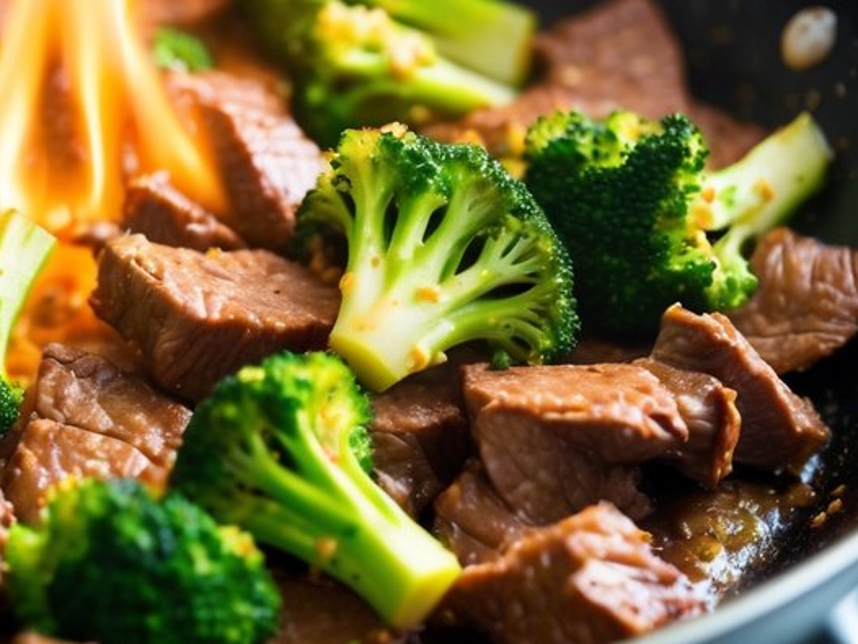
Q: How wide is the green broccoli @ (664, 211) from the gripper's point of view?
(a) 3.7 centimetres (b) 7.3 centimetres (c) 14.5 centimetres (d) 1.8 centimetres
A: a
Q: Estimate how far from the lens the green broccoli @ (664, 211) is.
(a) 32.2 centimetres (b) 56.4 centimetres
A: b
